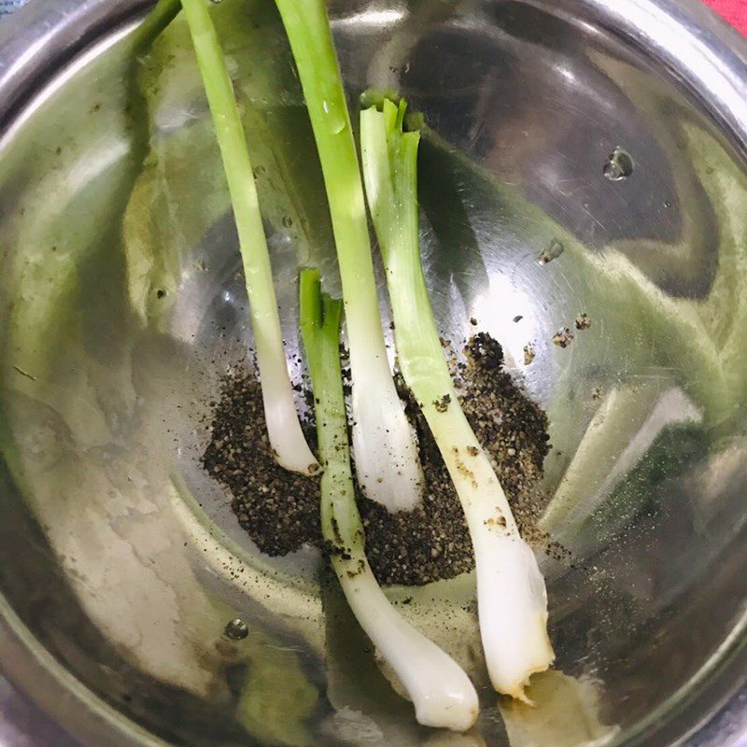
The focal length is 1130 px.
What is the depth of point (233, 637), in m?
0.252
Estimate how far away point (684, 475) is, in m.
0.247
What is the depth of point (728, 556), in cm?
23.0
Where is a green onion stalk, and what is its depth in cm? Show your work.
Location: (444, 412)
Edge pixels: (370, 108), (519, 697)
Apparent size = sqrt((519 - 370)**2 + (697 - 108)**2) = 608 px
True size ~ 13.8 cm
Depth = focal length * true size / apparent size = 1130 * 13.8 / 608 = 25.6 cm
